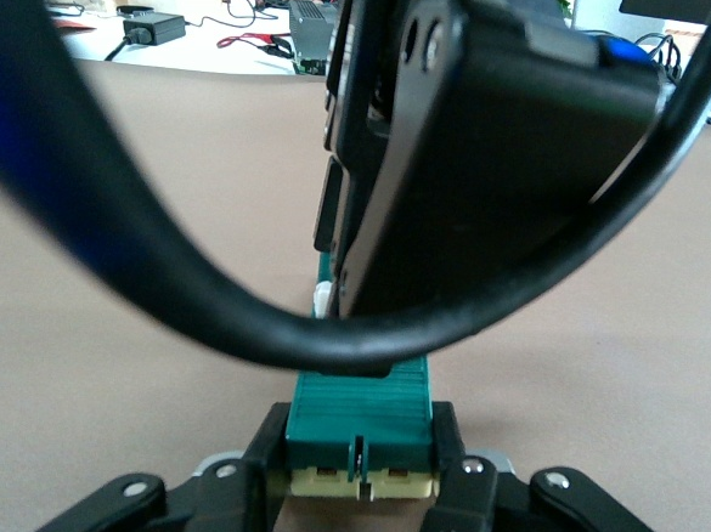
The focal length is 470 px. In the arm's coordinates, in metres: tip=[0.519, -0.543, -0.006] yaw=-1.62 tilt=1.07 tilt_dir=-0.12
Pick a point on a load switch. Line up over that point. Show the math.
Load switch: pixel (365, 409)
Spot straight below the gripper: (363, 428)
Offset right in the picture ≈ 0.000 m
Offset up in the picture ≈ -0.013 m (measured parallel to the ground, though from here the point appears above the landing spot)
Picture right, in the arm's axes = (cos(yaw), sin(yaw)) = (cos(-1.62), sin(-1.62)) = (-0.049, -0.999)
Picture up, in the arm's axes = (-sin(yaw), cos(yaw)) = (0.999, -0.049)
Move = offset right · picture right + offset up · picture up = 0.000 · (-0.049, -0.999) + (-0.013) · (0.999, -0.049) = (-0.013, 0.001) m
Target = tip + move = (0.519, -0.543) + (-0.013, 0.001) = (0.506, -0.542) m
Length of the move = √((-0.013)² + 0.001²) = 0.013 m
Already lined up (within 0.02 m)? 0.013 < 0.02, so yes
